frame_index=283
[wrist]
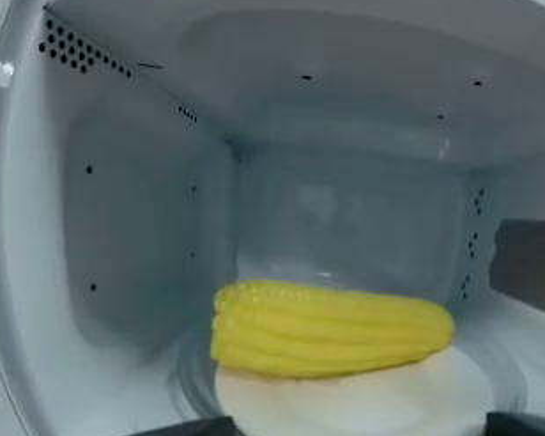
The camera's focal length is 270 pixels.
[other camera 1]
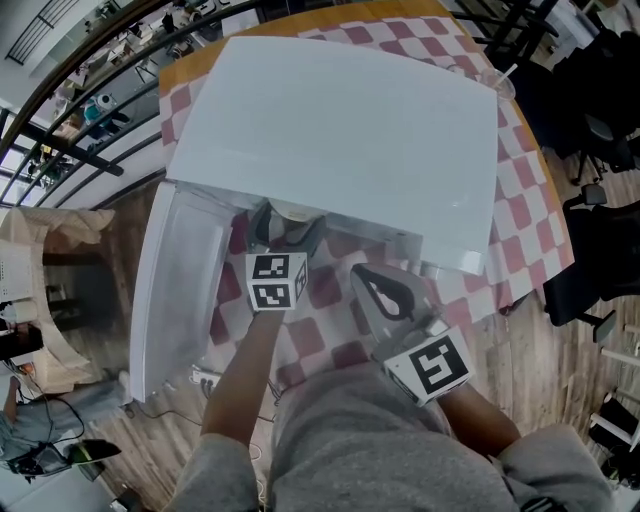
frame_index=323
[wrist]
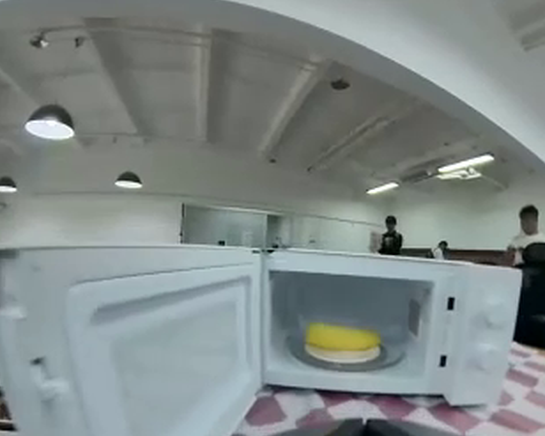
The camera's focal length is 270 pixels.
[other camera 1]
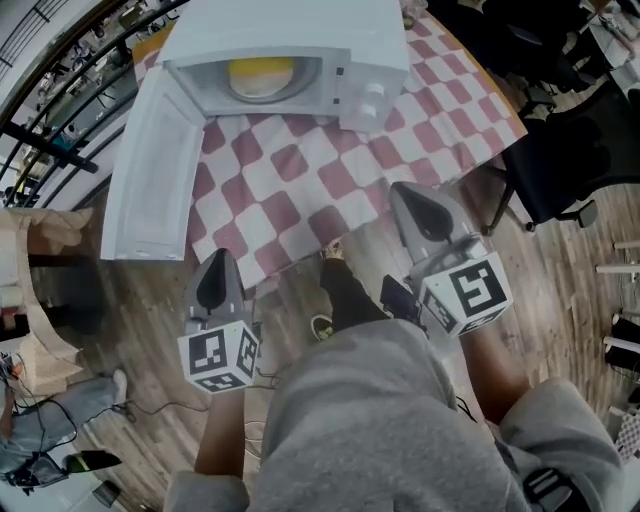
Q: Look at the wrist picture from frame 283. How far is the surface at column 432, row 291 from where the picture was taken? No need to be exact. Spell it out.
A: Twenty-nine centimetres
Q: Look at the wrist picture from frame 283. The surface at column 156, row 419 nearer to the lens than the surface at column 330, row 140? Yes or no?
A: Yes
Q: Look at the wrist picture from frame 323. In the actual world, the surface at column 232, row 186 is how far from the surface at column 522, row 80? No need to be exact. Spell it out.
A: Five hundred thirty-two centimetres
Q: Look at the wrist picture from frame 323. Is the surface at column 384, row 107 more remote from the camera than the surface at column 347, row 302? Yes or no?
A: Yes
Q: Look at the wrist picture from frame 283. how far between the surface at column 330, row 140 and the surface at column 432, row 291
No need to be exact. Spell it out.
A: Twenty-two centimetres
